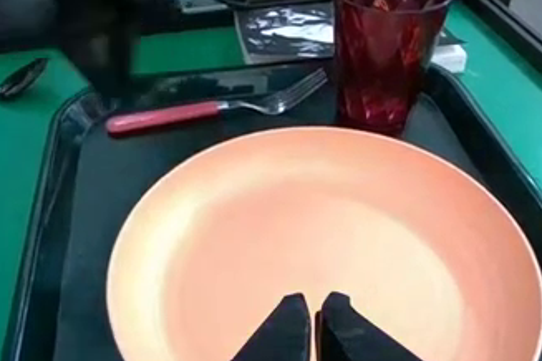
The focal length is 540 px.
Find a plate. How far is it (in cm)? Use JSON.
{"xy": [312, 211], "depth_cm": 36.7}
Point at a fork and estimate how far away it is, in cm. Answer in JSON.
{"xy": [271, 105], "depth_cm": 46.0}
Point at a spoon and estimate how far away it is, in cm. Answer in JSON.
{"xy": [25, 77], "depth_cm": 49.5}
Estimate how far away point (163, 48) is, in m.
0.542
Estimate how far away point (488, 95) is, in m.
0.473
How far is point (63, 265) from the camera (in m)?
0.350
